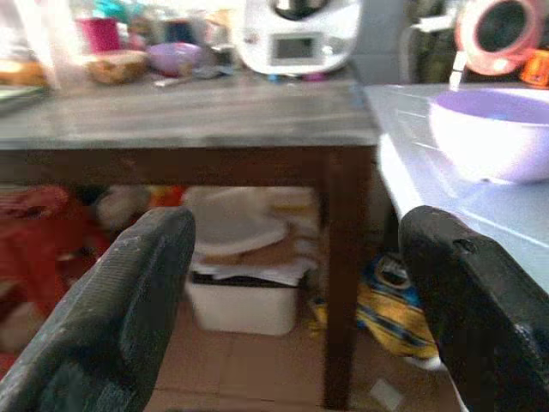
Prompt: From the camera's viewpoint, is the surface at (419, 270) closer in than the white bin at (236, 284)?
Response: Yes

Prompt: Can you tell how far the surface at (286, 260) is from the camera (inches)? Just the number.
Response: 36.9

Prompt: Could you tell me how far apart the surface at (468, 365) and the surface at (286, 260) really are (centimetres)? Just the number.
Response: 87.6

